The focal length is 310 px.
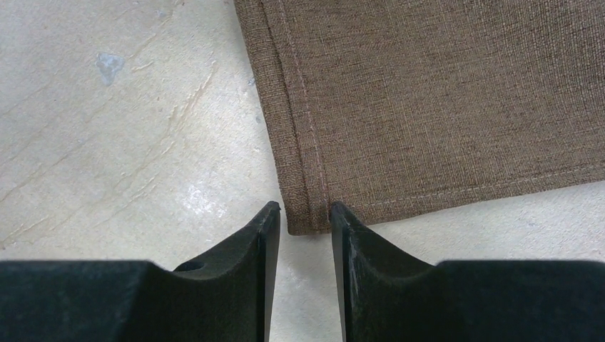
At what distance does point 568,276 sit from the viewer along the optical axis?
0.033 metres

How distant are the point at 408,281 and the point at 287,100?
124 mm

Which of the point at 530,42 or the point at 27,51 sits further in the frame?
the point at 27,51

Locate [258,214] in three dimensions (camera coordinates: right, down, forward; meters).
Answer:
(-0.020, 0.015, 0.125)

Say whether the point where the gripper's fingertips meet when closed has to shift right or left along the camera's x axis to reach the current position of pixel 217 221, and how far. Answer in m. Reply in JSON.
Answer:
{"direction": "left", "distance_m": 0.049}

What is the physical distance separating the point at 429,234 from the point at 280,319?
9.5 cm

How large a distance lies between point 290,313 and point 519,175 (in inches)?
5.42

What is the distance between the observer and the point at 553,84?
150mm

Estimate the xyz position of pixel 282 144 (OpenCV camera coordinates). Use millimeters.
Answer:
(-13, -16, 154)

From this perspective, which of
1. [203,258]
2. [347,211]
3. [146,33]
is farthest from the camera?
[146,33]

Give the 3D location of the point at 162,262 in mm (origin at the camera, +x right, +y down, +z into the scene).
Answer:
(-85, 50, 178)

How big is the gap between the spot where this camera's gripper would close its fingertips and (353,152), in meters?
0.036

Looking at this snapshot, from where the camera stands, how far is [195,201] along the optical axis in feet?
0.570

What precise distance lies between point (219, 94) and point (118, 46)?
64 millimetres

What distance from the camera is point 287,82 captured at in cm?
15.2

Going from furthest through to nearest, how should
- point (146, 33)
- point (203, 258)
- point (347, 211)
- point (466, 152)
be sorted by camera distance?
point (146, 33) → point (466, 152) → point (347, 211) → point (203, 258)

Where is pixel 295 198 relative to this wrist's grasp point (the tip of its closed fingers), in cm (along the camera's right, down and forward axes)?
(-0.5, -0.4, 0.4)

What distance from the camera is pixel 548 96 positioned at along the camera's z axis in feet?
0.494

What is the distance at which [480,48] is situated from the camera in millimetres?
152

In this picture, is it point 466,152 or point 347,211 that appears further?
point 466,152

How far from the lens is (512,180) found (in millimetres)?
146

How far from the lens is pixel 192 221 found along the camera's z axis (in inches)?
6.88

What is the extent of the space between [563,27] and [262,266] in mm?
176

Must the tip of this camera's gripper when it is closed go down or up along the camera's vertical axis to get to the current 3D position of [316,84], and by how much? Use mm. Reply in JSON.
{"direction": "up", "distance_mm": 60}

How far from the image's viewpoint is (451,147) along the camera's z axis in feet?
0.491

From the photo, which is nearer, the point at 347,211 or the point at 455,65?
the point at 347,211

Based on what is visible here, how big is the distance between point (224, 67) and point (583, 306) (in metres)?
0.170
